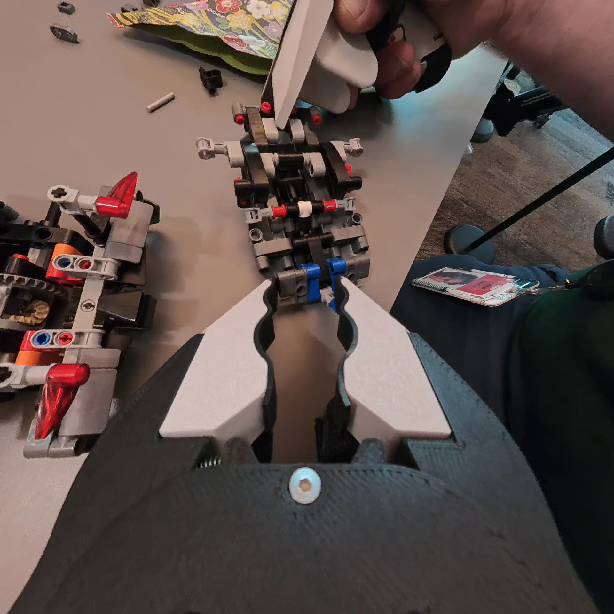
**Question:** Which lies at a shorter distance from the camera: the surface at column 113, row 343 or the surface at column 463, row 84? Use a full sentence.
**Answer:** In the comparison between the surface at column 113, row 343 and the surface at column 463, row 84, the closer to the camera is the surface at column 113, row 343.

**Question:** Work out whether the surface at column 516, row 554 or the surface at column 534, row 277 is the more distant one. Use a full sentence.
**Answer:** Out of the surface at column 516, row 554 and the surface at column 534, row 277, the one further from the camera is the surface at column 534, row 277.

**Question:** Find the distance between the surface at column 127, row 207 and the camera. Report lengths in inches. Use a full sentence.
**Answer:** In this image, the depth of the surface at column 127, row 207 is roughly 4.1 in.

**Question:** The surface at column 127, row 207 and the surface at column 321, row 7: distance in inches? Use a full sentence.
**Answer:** The direct distance between the surface at column 127, row 207 and the surface at column 321, row 7 works out to 5.6 in.

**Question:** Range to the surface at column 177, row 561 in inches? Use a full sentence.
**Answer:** In this image, the depth of the surface at column 177, row 561 is roughly 1.6 in.

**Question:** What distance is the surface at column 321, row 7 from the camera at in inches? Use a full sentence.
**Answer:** In this image, the depth of the surface at column 321, row 7 is roughly 5.2 in.

